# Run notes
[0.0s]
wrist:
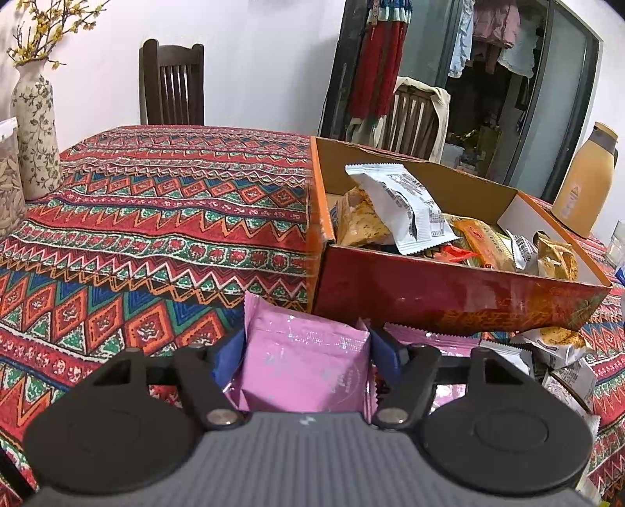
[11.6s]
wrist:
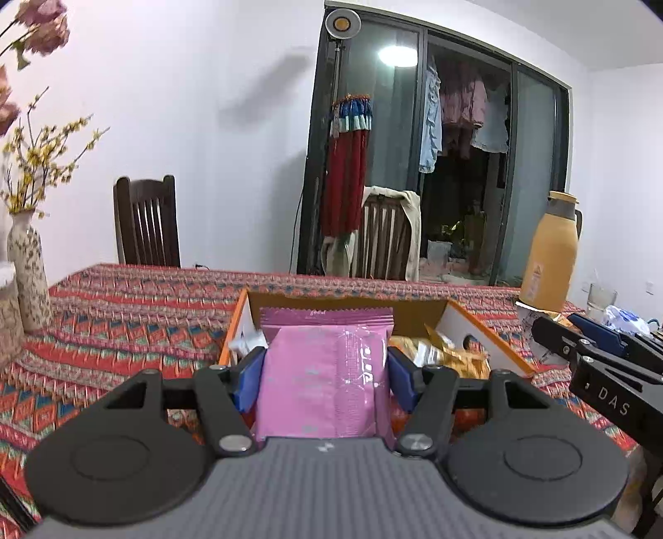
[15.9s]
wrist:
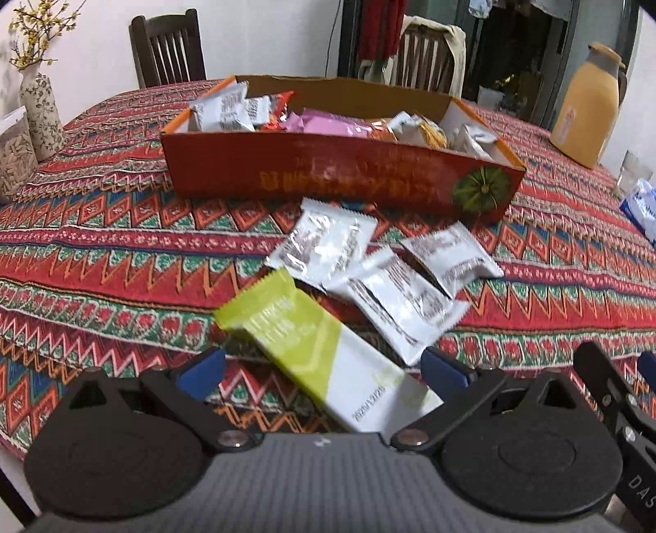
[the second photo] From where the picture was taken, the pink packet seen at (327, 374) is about 12.9cm away.
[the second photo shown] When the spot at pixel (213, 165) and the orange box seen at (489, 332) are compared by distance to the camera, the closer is the orange box seen at (489, 332).
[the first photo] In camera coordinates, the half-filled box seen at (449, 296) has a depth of 16.6cm.
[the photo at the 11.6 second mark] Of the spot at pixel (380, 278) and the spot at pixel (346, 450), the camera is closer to the spot at pixel (346, 450).
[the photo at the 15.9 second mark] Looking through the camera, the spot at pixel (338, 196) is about 26.2cm away.
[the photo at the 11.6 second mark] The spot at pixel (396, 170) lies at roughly 207.4cm from the camera.
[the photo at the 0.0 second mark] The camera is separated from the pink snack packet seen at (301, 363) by 12.2cm.
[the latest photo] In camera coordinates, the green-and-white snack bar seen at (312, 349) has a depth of 15.1cm.
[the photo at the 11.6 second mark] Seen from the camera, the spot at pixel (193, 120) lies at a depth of 125.9cm.
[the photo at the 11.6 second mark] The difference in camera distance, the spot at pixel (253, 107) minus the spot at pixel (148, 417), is 164.0cm.
